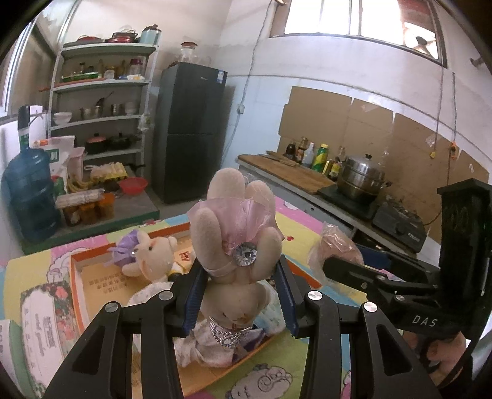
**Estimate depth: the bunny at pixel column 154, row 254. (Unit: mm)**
203 millimeters

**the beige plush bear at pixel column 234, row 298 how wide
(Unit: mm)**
50 millimeters

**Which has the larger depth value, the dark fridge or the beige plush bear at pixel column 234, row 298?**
The dark fridge

